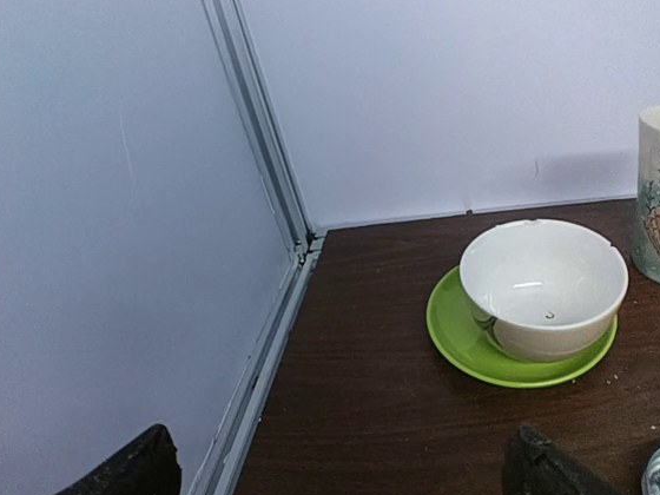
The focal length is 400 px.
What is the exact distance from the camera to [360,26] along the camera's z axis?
38.7cm

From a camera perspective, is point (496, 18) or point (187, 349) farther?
point (496, 18)

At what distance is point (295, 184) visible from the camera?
0.50 meters

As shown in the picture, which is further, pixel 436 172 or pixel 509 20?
pixel 436 172

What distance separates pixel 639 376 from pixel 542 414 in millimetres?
81

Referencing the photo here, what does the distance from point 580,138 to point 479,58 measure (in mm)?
156

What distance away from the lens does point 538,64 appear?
0.36 m

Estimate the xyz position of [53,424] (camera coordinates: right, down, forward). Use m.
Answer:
(-0.151, 0.096, 0.165)

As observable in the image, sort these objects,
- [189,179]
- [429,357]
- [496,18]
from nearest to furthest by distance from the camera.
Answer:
1. [429,357]
2. [189,179]
3. [496,18]

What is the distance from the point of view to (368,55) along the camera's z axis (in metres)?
0.40

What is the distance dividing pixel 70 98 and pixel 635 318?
0.44 meters

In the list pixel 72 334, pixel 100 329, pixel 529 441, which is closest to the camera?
pixel 529 441

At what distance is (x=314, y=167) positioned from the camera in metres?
0.49

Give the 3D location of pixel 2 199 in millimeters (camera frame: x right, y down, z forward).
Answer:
(-170, -25, 156)

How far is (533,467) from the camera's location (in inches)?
2.90

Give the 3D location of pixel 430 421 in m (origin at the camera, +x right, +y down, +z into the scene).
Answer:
(0.067, 0.116, 0.241)

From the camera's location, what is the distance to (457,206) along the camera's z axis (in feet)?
1.56

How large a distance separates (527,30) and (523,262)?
263mm

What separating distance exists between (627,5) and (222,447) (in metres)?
0.59

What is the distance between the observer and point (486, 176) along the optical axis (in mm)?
448

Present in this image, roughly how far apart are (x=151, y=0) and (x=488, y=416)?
42.0 cm

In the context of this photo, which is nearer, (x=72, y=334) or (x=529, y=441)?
(x=529, y=441)

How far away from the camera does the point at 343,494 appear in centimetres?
21.1
